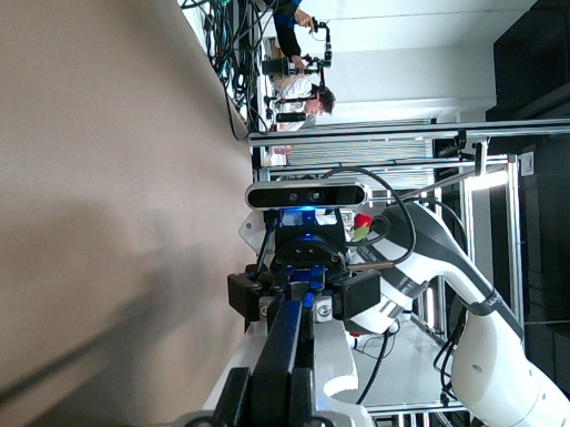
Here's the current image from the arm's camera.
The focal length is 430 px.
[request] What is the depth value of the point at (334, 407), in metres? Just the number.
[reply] 0.194
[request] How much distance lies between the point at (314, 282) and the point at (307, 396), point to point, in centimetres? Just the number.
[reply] 18.2
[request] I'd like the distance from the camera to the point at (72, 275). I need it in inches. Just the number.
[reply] 12.5
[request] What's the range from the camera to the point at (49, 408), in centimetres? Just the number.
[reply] 27.7
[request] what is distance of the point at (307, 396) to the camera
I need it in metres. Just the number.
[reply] 0.135
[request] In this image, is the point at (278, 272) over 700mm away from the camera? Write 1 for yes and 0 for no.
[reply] 0
